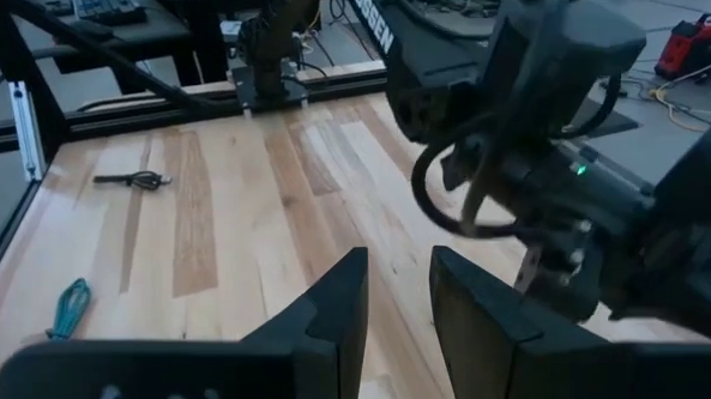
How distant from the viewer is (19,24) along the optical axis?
1.894ft

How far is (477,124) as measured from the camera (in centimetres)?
25.0

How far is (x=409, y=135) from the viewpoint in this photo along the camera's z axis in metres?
0.305

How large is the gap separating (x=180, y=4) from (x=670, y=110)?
3.162m

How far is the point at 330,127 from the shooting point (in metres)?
0.693

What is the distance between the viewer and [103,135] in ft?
2.255

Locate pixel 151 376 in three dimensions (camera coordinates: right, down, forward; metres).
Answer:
(-0.018, 0.016, 0.035)

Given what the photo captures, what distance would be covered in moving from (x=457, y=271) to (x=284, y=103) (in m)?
0.697

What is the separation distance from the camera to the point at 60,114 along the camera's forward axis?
2.151 ft

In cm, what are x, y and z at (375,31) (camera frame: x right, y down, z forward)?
(1.8, -14.3, 33.1)

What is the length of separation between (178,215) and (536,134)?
1.454 ft

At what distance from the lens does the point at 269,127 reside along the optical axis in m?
0.698

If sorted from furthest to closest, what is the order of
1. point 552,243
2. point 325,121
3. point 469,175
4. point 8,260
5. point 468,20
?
1. point 468,20
2. point 325,121
3. point 8,260
4. point 469,175
5. point 552,243

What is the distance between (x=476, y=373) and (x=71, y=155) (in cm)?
75.8

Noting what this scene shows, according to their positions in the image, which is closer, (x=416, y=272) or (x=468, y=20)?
(x=416, y=272)

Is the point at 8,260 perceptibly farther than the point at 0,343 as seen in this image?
Yes

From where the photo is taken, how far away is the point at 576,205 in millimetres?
221

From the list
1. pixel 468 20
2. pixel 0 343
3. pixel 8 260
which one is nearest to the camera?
pixel 0 343

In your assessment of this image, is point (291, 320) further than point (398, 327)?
No

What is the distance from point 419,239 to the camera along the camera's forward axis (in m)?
0.463

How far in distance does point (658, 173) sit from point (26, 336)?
263.1 centimetres

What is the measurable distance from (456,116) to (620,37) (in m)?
0.102

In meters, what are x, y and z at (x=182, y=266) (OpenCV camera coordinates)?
(-0.192, 0.075, 0.440)
